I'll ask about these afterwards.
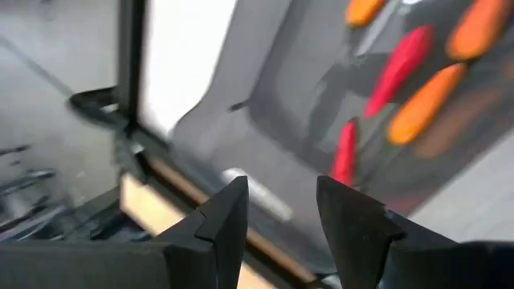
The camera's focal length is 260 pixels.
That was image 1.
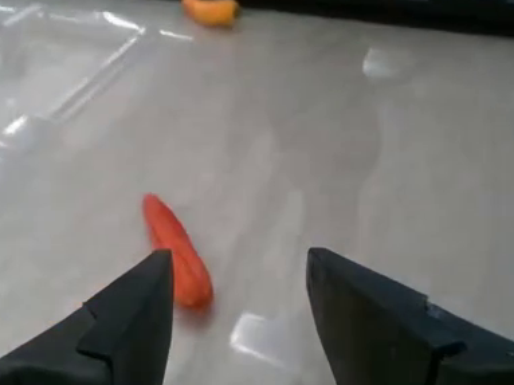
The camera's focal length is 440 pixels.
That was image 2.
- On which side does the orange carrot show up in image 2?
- Left.
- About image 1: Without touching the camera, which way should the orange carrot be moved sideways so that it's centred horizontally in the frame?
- Left.
